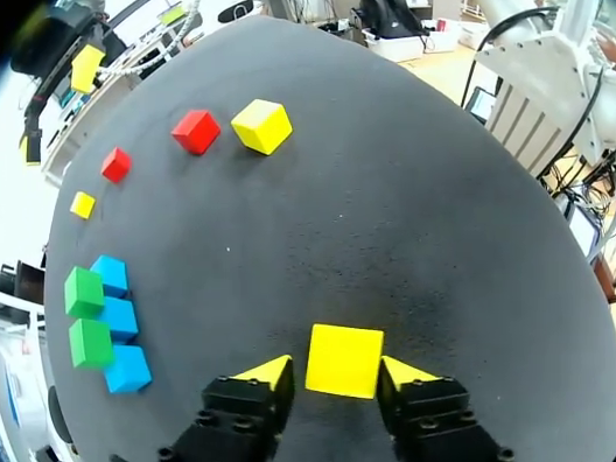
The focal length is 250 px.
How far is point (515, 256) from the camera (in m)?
0.126
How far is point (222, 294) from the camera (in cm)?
14.7
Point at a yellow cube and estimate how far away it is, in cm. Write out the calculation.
Location: (345, 359)
Endpoints: (308, 357), (378, 365)
Size in pixels = √((378 - 308)² + (365 - 357)²) = 70 px
Actual size ≈ 2.8 cm
Depth = focal length × actual size / size in pixels = 250 × 2.8 / 70 = 10.0 cm
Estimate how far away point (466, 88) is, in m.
0.383
